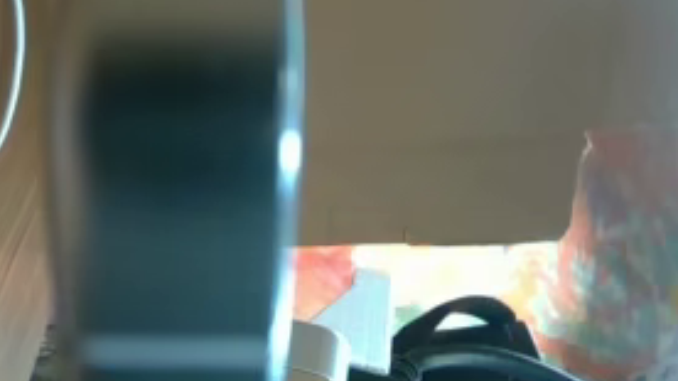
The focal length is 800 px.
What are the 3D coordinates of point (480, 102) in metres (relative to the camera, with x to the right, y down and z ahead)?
(0.160, -0.104, 0.979)

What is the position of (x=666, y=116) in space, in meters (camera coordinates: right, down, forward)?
(0.385, -0.089, 1.037)

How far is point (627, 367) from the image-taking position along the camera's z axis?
121.10 inches

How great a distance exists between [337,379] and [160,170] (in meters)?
0.126

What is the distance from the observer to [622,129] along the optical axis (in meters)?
1.036

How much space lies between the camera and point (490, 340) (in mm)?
274

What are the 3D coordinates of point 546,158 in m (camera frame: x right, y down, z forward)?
(0.247, -0.039, 1.037)

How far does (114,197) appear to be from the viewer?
45 mm

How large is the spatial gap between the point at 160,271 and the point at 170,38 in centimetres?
1.4

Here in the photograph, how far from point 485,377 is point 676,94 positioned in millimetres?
856

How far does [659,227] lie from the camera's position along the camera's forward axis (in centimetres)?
288.2

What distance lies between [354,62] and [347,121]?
7.4 cm

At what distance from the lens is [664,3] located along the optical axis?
3.157 feet

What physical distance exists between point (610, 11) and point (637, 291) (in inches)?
86.56

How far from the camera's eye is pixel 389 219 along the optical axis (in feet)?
3.413

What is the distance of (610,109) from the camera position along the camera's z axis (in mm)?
1018

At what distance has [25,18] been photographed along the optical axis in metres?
0.734

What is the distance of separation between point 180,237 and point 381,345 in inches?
5.27
